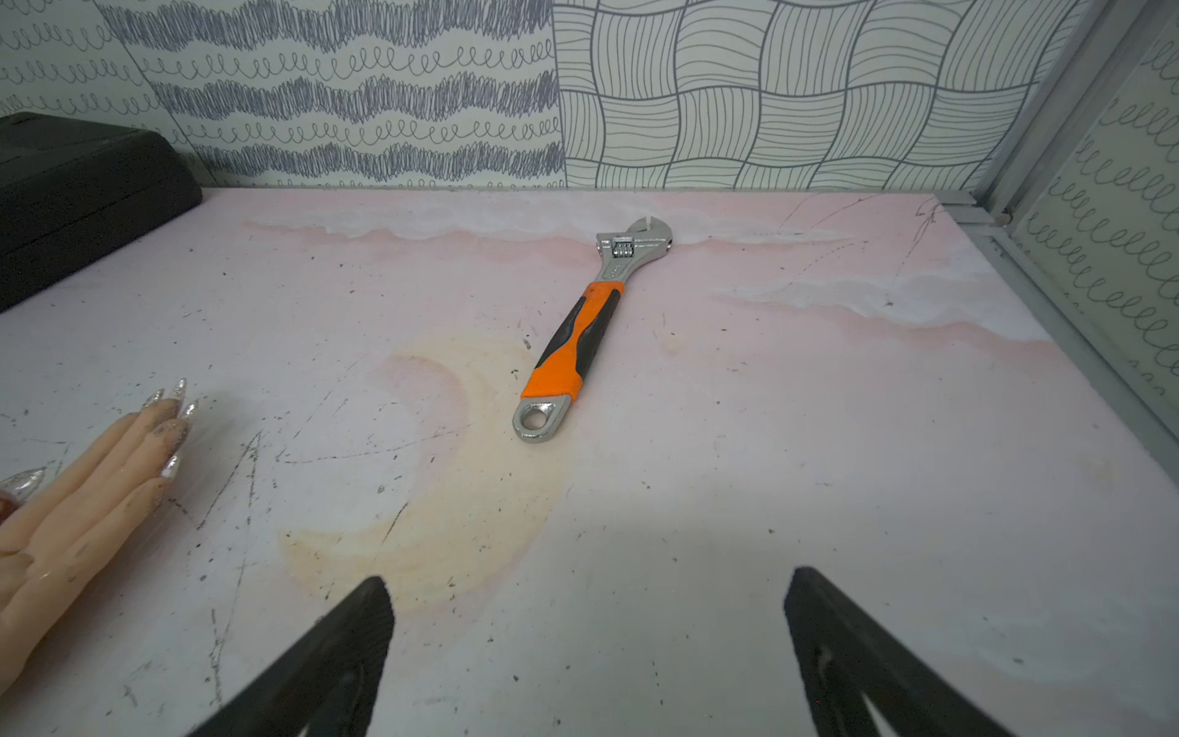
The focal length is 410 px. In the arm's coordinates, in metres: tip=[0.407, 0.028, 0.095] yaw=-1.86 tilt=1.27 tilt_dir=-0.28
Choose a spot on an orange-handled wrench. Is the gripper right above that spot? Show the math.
Orange-handled wrench: pixel (636, 247)
Spot straight below the gripper: (594, 677)
Offset right in the image ≈ 0.035 m
Offset up in the image ≈ 0.238 m
Image right, in the arm's axes = (cos(yaw), sin(yaw)) = (cos(-1.86), sin(-1.86)) = (-0.285, -0.958)
Image up, in the arm's axes = (-sin(yaw), cos(yaw)) = (0.958, -0.285)
Move = offset right · image right + offset up · image up = 0.035 · (-0.285, -0.958) + 0.238 · (0.958, -0.285) = (0.218, -0.101) m
Target = tip + move = (0.407, 0.028) + (0.218, -0.101) = (0.625, -0.073) m
Distance to move = √(0.218² + (-0.101)²) = 0.240 m
Lined up (within 0.02 m)? 0.240 ≥ 0.02, so no
